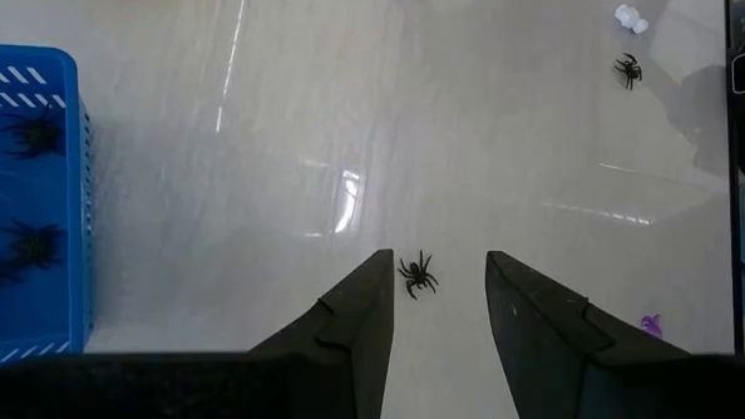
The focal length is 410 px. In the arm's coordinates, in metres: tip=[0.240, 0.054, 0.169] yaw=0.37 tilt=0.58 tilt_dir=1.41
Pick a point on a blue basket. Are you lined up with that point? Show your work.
Blue basket: at (45, 300)
Spot straight below the gripper: (338, 261)
Gap right in the image ≈ -0.159 m
Gap up in the image ≈ -0.021 m
Image right, in the arm's axes = (cos(yaw), sin(yaw)) = (cos(0.37), sin(0.37)) = (0.932, 0.362)
Image up, in the arm's axes = (-sin(yaw), cos(yaw)) = (-0.362, 0.932)
Move = gap right × image right + gap up × image up = -0.159 × (0.932, 0.362) + (-0.021) × (-0.362, 0.932) = (-0.141, -0.077) m
Goal = tip + move = (0.240, 0.054) + (-0.141, -0.077) = (0.099, -0.023) m
Length of the move = √((-0.141)² + (-0.077)²) = 0.161 m
Lined up (within 0.02 m)? 0.161 ≥ 0.02, so no
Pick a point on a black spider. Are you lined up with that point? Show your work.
Black spider: at (38, 132)
Spot straight below the gripper: (338, 261)
Gap right in the image ≈ -0.170 m
Gap up in the image ≈ 0.070 m
Image right, in the arm's axes = (cos(yaw), sin(yaw)) = (cos(0.37), sin(0.37)) = (0.932, 0.362)
Image up, in the arm's axes = (-sin(yaw), cos(yaw)) = (-0.362, 0.932)
Move = gap right × image right + gap up × image up = -0.170 × (0.932, 0.362) + 0.070 × (-0.362, 0.932) = (-0.184, 0.004) m
Goal = tip + move = (0.240, 0.054) + (-0.184, 0.004) = (0.056, 0.058) m
Length of the move = √((-0.184)² + 0.004²) = 0.184 m
Lined up (within 0.02 m)? 0.184 ≥ 0.02, so no
